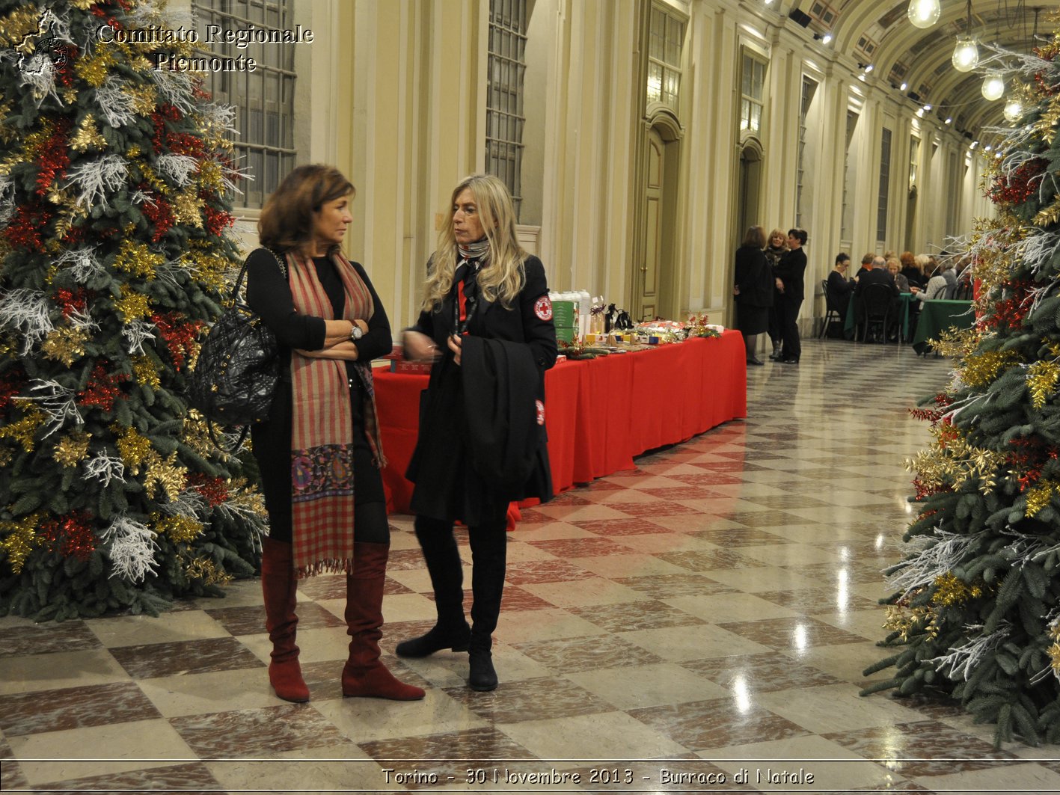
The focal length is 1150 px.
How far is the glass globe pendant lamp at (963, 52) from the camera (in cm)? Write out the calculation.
Edge pixels: (965, 36), (965, 72)
Real size ≈ 37.7 cm
Size in the image = 72 - 36 = 36 px
Distance = focal length × real size / size in the image = 1150 × 37.7 / 36 = 1204.3 cm
